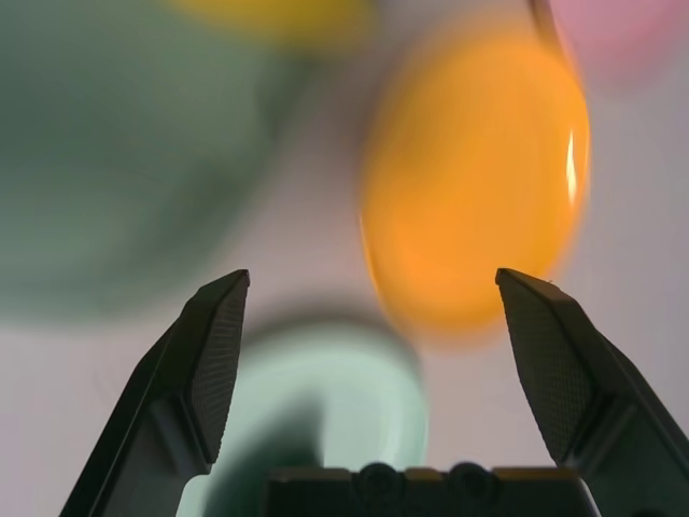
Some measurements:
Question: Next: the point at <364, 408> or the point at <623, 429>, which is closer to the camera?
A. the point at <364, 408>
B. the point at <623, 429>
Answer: B

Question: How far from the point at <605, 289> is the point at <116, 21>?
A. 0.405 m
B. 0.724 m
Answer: A

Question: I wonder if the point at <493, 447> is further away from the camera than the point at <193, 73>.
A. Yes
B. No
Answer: A

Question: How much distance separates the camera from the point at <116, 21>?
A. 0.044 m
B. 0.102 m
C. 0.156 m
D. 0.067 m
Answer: C

